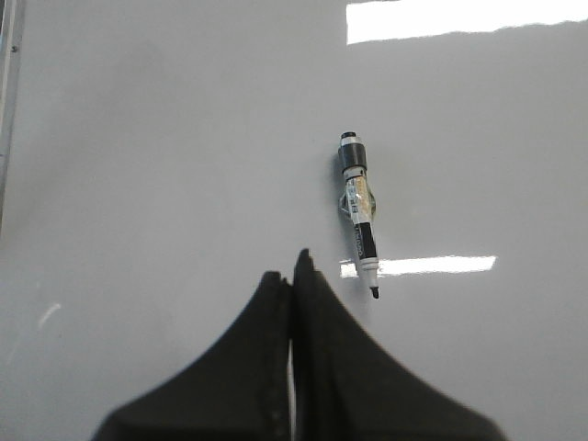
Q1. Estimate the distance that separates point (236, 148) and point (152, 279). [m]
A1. 0.131 m

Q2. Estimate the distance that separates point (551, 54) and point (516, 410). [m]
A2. 0.297 m

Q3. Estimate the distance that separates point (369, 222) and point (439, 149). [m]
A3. 0.095 m

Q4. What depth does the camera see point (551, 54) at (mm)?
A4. 397 mm

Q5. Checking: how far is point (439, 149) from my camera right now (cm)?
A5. 38.5 cm

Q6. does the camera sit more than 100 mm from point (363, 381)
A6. Nope

